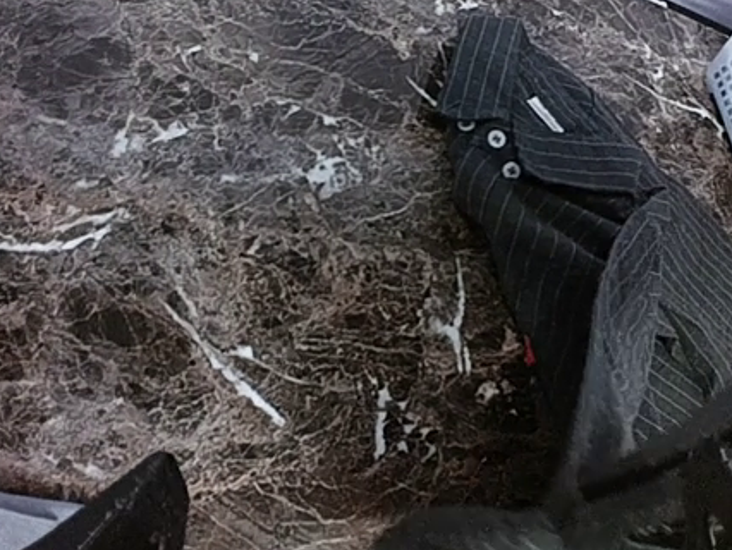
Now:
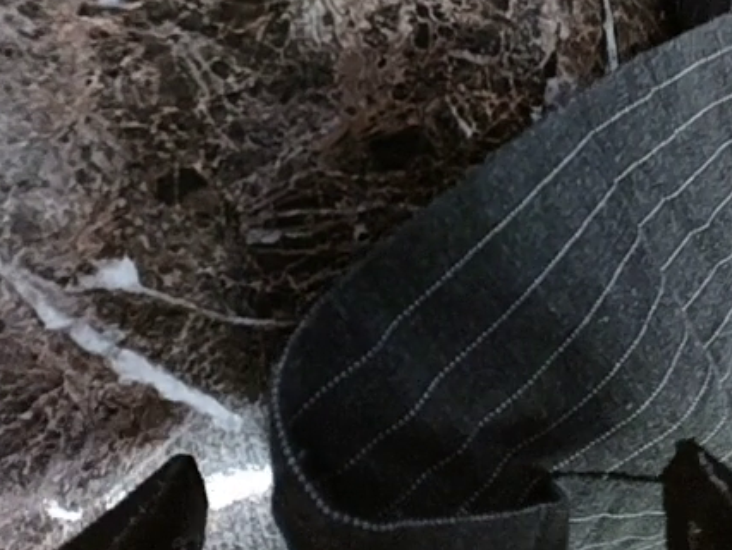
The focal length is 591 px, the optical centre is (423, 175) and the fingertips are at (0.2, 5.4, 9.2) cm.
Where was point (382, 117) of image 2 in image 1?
[350, 308]
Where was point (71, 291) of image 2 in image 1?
[225, 354]
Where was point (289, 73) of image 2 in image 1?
[315, 287]
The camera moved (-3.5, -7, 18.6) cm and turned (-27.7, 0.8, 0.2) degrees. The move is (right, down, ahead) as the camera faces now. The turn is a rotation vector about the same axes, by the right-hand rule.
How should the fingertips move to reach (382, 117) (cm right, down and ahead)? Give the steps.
Same point in image 1: (350, 308)
Lens distortion: small
Without the rotation = (350, 308) rotated by (27.7, -0.8, -0.2) degrees = (341, 17)
Parallax in y = 17 - 117 = -100 px
Pixels from centre = 17 - 175 = -158 px
Depth = (focal length * move down - pixels from centre * move ahead) / parallax = (591 * (-7) - (-158) * 18.6) / (-100) = (-4137 - (-2938.8)) / (-100) = -1198.2 / (-100) = 12.0 cm
Right of the camera = (x - centre x) * depth / focal length = (382 - 423) * 12.0 / 591 = -0.8 cm
Down from the camera = (y - centre y) * depth / focal length = (117 - 175) * 12.0 / 591 = -1.2 cm
From the fingertips = (right, down, depth) - fingertips = (-0.8, -1.2, 12.0) - (0.2, 5.4, 9.2) = (-1.0, -6.6, 2.8) cm
Between the fingers? no
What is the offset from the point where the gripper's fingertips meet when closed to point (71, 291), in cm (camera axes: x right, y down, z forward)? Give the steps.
Same point in image 1: (225, 354)
Lens distortion: noticeable, but triangulation still works here
Without the rotation = (225, 354) rotated by (27.7, -0.8, -0.2) degrees = (221, 63)
Parallax in y = 63 - 291 = -228 px
Pixels from centre = 63 - 175 = -112 px
Depth = (focal length * move down - pixels from centre * move ahead) / parallax = (591 * (-7) - (-112) * 18.6) / (-228) = (-4137 - (-2083.2)) / (-228) = -2053.8 / (-228) = 9.0 cm
Right of the camera: about -6.2 cm
Down from the camera: about 2.1 cm
From the fingertips = (right, down, depth) - fingertips = (-6.2, 2.1, 9.0) - (0.2, 5.4, 9.2) = (-6.4, -3.3, -0.2) cm
Between the fingers? no
